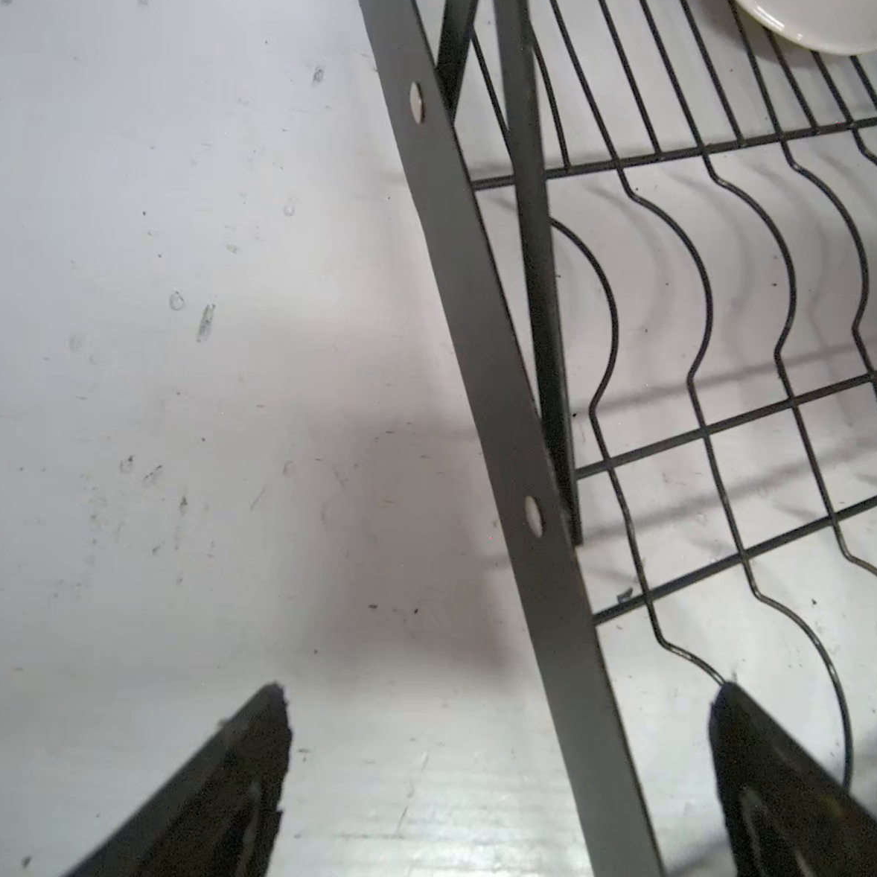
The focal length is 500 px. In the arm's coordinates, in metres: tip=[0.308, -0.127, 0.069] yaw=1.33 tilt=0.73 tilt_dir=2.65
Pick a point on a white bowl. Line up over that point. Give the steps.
White bowl: pixel (843, 18)
Where the gripper would land: (447, 650)
Offset right in the image ≈ 0.135 m
Offset up in the image ≈ 0.203 m
Image right, in the arm's axes = (cos(yaw), sin(yaw)) = (cos(1.33), sin(1.33)) = (0.238, 0.971)
Image up, in the arm's axes = (-sin(yaw), cos(yaw)) = (-0.971, 0.238)
Move = offset right × image right + offset up × image up = 0.135 × (0.238, 0.971) + 0.203 × (-0.971, 0.238) = (-0.165, 0.179) m
Goal = tip + move = (0.308, -0.127) + (-0.165, 0.179) = (0.143, 0.052) m
Distance to move = √((-0.165)² + 0.179²) = 0.243 m
Lined up to begin with (within 0.02 m)? 0.243 ≥ 0.02, so no
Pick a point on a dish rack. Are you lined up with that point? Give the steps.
Dish rack: pixel (838, 475)
Where the gripper would land: (447, 650)
Offset right in the image ≈ 0.134 m
Offset up in the image ≈ 0.049 m
Image right, in the arm's axes = (cos(yaw), sin(yaw)) = (cos(1.33), sin(1.33)) = (0.238, 0.971)
Image up, in the arm's axes = (-sin(yaw), cos(yaw)) = (-0.971, 0.238)
Move = offset right × image right + offset up × image up = 0.134 × (0.238, 0.971) + 0.049 × (-0.971, 0.238) = (-0.016, 0.142) m
Goal = tip + move = (0.308, -0.127) + (-0.016, 0.142) = (0.292, 0.015) m
Distance to move = √((-0.016)² + 0.142²) = 0.143 m
Lined up (within 0.02 m)? 0.143 ≥ 0.02, so no
